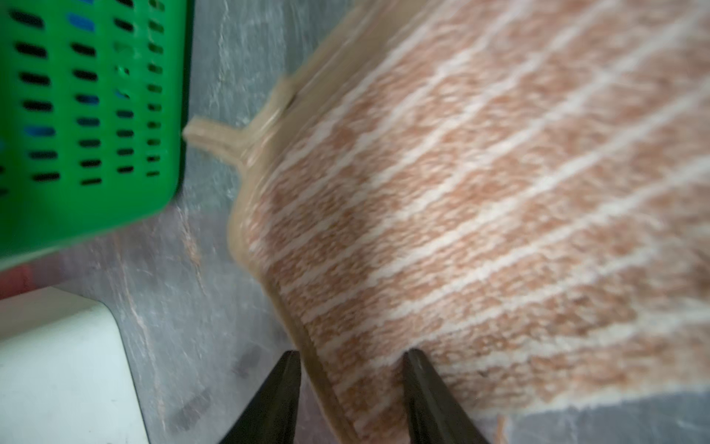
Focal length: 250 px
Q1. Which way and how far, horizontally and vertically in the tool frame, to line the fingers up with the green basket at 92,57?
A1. You'd move 9.1 centimeters to the left and 9.6 centimeters up.

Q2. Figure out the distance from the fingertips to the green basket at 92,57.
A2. I'd put it at 13.8 centimeters.

